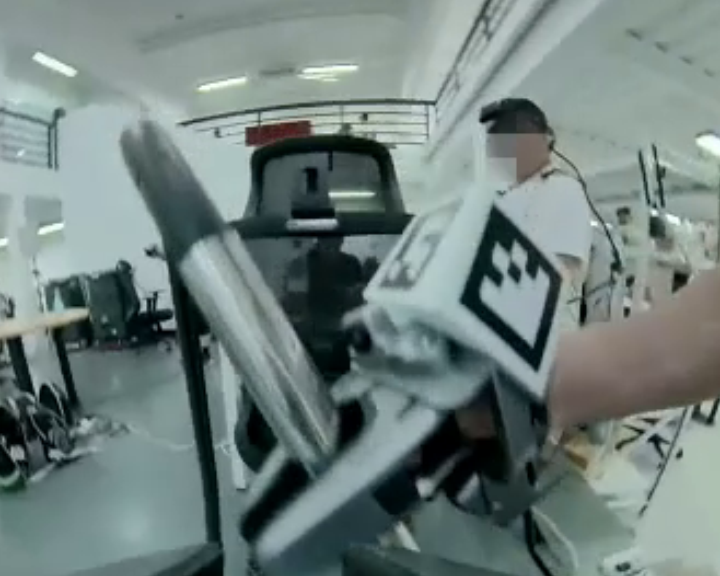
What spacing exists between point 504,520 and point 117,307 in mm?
4763

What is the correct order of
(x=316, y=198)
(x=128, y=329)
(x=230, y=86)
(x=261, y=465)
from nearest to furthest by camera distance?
1. (x=316, y=198)
2. (x=261, y=465)
3. (x=128, y=329)
4. (x=230, y=86)

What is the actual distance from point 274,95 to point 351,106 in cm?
222.5

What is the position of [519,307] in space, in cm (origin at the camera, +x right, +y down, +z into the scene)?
(6.7, 0.6, 14.0)

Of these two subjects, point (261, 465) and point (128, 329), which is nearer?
point (261, 465)

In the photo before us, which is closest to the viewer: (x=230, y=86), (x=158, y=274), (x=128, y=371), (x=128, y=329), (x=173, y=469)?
(x=173, y=469)

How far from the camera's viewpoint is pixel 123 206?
4153 mm

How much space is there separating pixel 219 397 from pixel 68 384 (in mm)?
1299

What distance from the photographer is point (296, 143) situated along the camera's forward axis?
2.075 feet

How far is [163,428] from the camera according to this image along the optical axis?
5.724 ft

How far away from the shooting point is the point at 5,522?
2.241ft

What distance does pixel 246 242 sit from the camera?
67.2cm

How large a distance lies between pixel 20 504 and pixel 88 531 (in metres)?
0.510

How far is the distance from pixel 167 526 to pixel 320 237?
1.265 meters

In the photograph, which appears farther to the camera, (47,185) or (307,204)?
(47,185)

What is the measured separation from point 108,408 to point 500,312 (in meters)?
2.814

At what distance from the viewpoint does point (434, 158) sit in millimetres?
5359

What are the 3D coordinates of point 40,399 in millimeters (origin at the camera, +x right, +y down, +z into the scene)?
(-1938, 564, 1358)

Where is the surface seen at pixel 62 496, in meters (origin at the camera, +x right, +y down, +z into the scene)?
(-1.416, 0.927, 0.958)

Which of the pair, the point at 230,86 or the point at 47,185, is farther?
the point at 230,86

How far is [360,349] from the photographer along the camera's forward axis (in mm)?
184

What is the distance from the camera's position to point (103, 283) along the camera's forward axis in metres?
3.618

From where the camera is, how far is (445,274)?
12.9 centimetres
